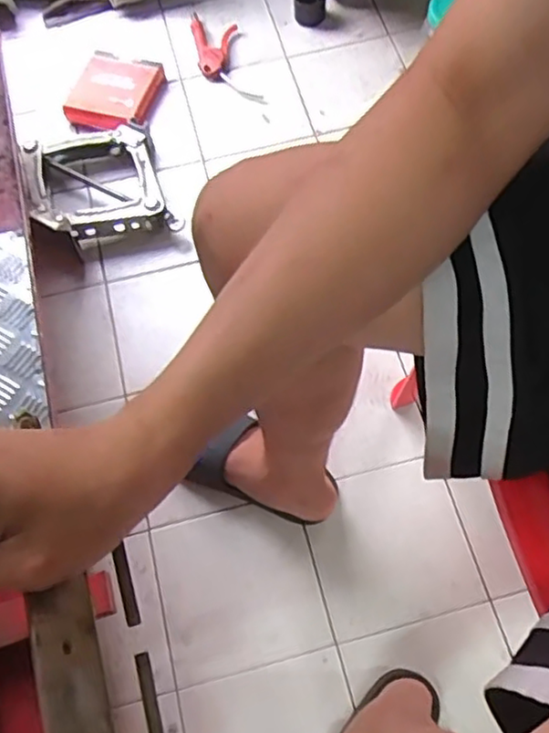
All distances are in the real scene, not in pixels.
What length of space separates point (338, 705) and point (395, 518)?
23.4 cm

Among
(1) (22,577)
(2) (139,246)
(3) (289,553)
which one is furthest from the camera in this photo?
(2) (139,246)

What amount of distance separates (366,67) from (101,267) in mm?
602

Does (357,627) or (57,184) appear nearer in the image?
(357,627)

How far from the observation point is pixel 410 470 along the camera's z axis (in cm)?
84.0

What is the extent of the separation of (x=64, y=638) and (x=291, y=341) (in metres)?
0.166

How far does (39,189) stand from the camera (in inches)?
40.14

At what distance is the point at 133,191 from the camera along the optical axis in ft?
3.519

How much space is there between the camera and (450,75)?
0.307 meters

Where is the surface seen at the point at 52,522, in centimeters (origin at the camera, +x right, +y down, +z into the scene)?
(-8.8, 6.2, 25.4)

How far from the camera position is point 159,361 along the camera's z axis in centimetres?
101.0

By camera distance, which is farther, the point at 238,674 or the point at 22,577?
the point at 238,674

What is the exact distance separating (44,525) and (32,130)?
3.441 ft

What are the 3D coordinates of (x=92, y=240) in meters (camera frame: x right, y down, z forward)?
(-0.277, -0.190, 1.000)

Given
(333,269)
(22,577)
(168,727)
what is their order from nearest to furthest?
1. (22,577)
2. (333,269)
3. (168,727)

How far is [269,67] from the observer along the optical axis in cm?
117.1

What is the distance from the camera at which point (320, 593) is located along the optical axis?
782 mm

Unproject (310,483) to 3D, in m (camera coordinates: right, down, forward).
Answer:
(0.042, 0.134, 0.718)

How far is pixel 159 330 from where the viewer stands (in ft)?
3.336

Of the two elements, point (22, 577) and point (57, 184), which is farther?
point (57, 184)

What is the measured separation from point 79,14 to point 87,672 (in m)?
1.252

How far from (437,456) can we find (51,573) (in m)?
0.295

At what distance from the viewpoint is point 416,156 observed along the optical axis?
313 millimetres
